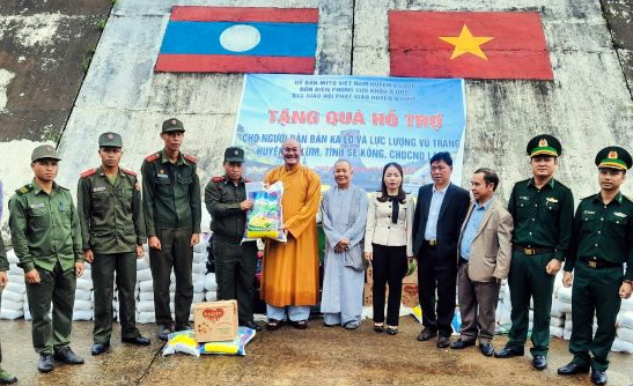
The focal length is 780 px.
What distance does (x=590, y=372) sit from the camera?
6093 mm

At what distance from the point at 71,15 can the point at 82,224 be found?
838cm

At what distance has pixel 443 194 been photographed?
6992 millimetres

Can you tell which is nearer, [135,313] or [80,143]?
[135,313]

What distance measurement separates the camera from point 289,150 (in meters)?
7.24

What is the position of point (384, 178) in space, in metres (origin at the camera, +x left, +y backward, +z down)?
(-0.63, -7.20, -0.13)

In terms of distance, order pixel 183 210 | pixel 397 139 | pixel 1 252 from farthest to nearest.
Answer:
1. pixel 397 139
2. pixel 183 210
3. pixel 1 252

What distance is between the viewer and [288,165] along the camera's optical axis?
24.2 feet

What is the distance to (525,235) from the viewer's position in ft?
20.6

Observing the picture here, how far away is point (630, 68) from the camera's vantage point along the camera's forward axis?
12.4 m

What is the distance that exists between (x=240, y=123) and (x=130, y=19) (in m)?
3.61

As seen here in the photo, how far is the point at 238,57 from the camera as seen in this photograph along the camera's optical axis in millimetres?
12499

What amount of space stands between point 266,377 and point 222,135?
607cm

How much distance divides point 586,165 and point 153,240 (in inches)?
267

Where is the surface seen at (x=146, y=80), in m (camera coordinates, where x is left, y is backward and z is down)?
(2.70, -12.36, -1.79)

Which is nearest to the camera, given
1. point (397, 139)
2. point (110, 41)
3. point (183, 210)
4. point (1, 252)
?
point (1, 252)

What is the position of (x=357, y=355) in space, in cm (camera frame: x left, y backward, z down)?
(-34, -648, 135)

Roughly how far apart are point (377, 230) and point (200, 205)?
165 centimetres

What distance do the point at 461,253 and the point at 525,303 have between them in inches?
28.0

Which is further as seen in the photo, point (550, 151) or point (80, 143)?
point (80, 143)

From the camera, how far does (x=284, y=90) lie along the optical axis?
11.7 meters

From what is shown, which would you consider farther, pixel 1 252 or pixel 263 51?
pixel 263 51

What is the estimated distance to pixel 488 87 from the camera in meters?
12.0
